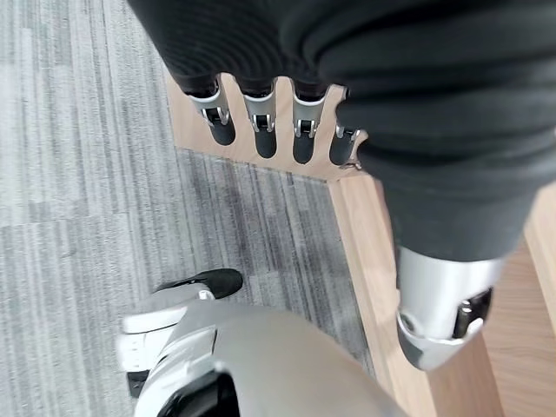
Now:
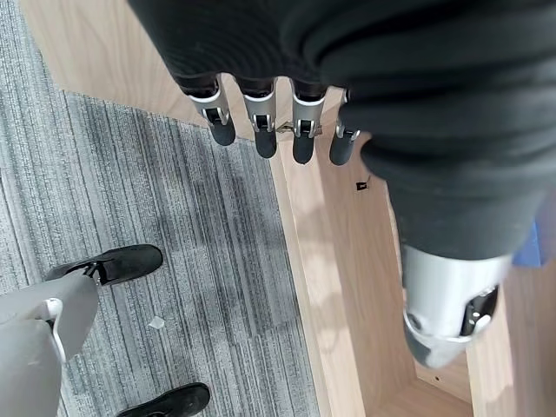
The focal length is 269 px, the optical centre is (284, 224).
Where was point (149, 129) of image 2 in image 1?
[235, 173]
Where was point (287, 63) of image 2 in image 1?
on the gripper
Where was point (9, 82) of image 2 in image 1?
[138, 142]
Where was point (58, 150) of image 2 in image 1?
[169, 192]
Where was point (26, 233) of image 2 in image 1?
[142, 256]
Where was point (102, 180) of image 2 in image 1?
[199, 214]
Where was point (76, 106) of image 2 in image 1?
[183, 159]
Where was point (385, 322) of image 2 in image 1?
[463, 361]
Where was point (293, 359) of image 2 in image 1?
hidden
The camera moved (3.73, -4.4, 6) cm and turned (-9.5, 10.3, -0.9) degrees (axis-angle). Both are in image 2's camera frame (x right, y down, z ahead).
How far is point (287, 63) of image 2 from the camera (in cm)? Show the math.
Match in image 1: it moves with the camera, so can't triangulate
Depth ≈ 7.2 cm
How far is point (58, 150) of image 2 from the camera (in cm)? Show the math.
Match in image 1: (169, 192)
Lens distortion: small
Without the rotation = (169, 192) rotated by (9.5, -10.3, 0.9) degrees = (101, 137)
Shift in x = 101 - 58 = 43 px
Pixels from centre = 101 - 284 = -183 px
Depth = (focal length · move right - pixels from centre · move ahead) / shift = (269 · 3.73 - (-183) · 6) / 43 = (1003.37 - (-1098)) / 43 = 2101.37 / 43 = 48.9 cm
